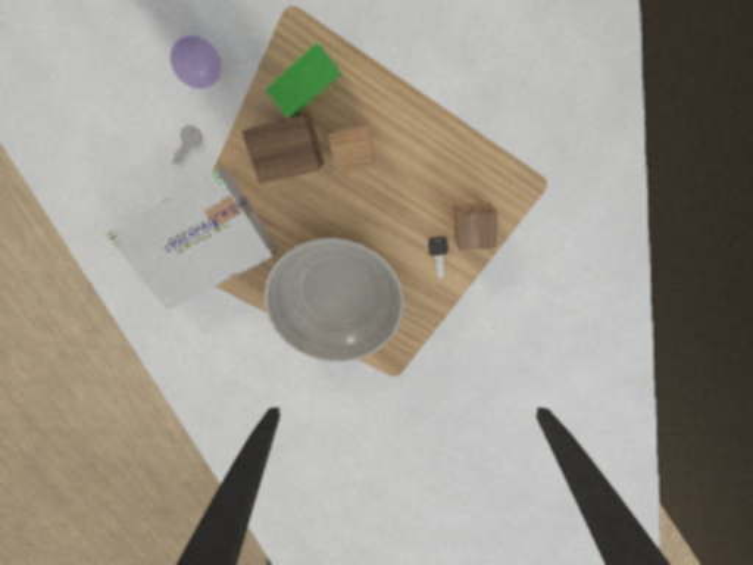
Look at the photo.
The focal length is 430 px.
- Is the pointing axis of your fingers within 2 in of the block @ (475, 225)?
- no
- How far off is the block @ (284, 149) from the fingertips in each gripper direction, in inches?
- left: 3.5 in, then up: 2.1 in, then forward: 10.2 in
- Robot, how far forward along the gripper's axis is the key @ (187, 141) from your fingertips, in inches?
- about 11.6 in
- Vertical misalignment, gripper frame, to the ball: how much and which way, in inches?
- up: 4.7 in
- Is the block @ (475, 225) beyond where the jaws end up after a 25 in advance along their pointing direction?
- no
- Moving forward 20 in along where it's aimed, does the hand stay short of the key @ (439, 252)?
- no
